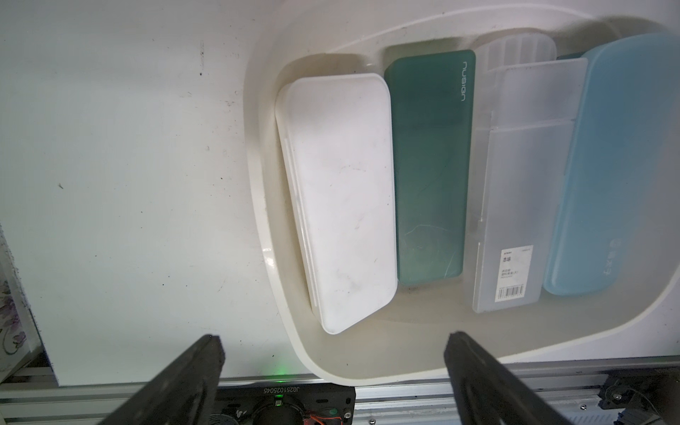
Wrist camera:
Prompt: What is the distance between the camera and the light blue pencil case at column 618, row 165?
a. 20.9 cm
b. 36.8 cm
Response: a

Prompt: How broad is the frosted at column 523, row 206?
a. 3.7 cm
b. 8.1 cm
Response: b

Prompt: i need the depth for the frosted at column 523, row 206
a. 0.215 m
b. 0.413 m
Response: a

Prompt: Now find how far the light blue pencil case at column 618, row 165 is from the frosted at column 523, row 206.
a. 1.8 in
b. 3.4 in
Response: b

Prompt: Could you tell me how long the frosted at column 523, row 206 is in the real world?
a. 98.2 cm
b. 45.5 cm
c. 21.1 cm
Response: c

